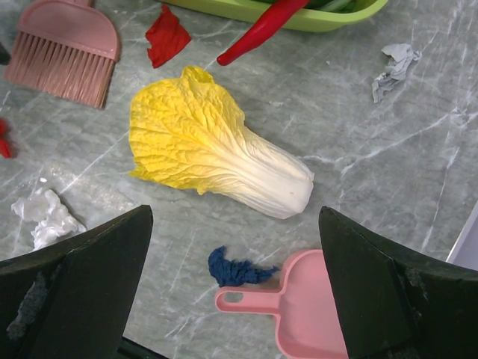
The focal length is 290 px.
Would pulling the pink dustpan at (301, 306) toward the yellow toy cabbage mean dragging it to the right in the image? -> No.
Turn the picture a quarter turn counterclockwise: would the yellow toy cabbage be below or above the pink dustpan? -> Below.
